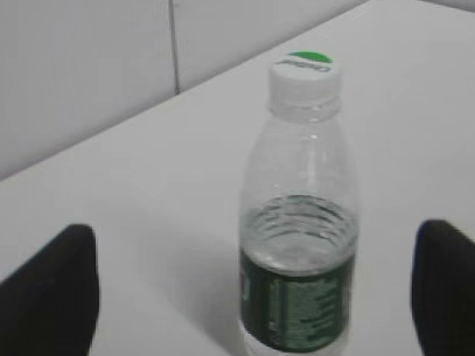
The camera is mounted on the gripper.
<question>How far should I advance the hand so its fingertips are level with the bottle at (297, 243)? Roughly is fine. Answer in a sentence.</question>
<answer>The forward offset of the bottle at (297, 243) from the gripper's fingertips along the tool axis is 0.13 m.</answer>
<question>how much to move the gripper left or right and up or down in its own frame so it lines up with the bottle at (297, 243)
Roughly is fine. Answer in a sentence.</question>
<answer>In the gripper's own frame, pointing the fingers straight at the bottle at (297, 243) calls for a shift of 0.02 m to the right and 0.09 m down.</answer>
